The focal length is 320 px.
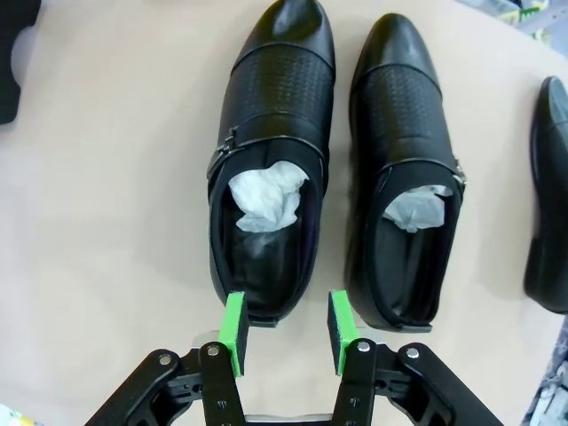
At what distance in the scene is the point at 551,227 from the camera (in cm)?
26.4

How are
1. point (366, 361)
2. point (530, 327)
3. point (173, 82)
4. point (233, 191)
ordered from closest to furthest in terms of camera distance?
point (366, 361), point (233, 191), point (173, 82), point (530, 327)

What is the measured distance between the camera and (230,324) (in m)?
0.117

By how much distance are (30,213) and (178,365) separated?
30.3 cm

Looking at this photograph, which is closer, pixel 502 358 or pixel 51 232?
pixel 51 232

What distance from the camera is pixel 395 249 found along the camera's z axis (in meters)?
0.257

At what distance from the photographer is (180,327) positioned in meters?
0.292

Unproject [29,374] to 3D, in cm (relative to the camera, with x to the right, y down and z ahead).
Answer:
(-33.3, 20.2, 28.9)

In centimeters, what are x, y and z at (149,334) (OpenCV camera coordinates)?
(-13.5, 11.5, 29.1)

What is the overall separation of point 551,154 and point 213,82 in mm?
362

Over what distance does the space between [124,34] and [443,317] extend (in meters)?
0.442

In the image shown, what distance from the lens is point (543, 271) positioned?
272mm

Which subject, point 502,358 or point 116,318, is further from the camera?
point 502,358

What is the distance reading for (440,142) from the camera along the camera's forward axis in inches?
8.20

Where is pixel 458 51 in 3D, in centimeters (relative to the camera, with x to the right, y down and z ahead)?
(18.6, -18.0, 27.5)

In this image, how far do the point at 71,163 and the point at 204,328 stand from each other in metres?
0.212

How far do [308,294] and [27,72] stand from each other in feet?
1.300

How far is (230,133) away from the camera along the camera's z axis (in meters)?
0.210

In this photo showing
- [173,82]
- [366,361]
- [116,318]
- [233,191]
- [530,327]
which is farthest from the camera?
[530,327]

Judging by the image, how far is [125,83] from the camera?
0.867 ft

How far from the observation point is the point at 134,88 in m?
0.265

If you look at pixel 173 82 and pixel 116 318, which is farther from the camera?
pixel 116 318

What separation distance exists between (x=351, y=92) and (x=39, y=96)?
326 mm
